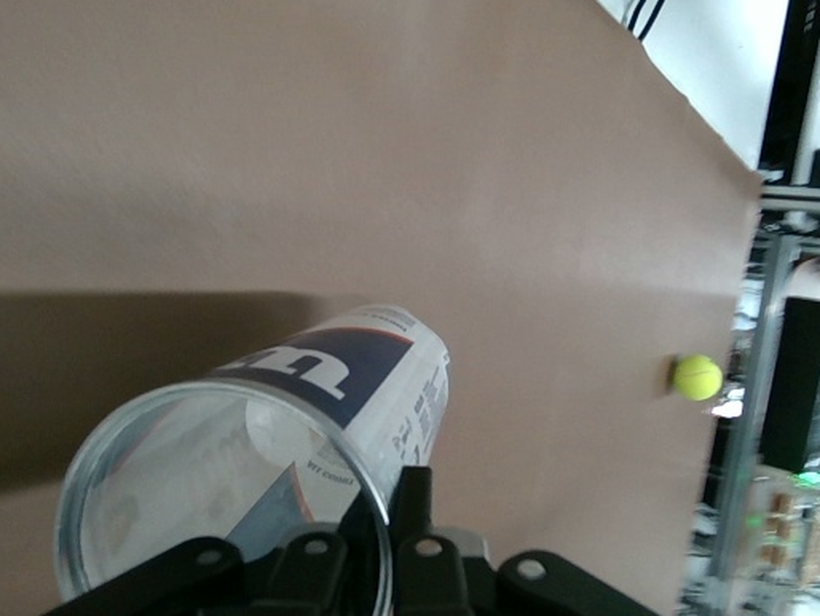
Suppose a fan blew on the ball from the side that faces away from the centre of the picture. Which way would it get pushed, right or left?
(1) right
(2) left
Answer: (2)
If the image is split into two equal columns numbered 0 and 1 from the right, which holds the ball, column 0 or column 1?
(1) column 1
(2) column 0
Answer: (2)
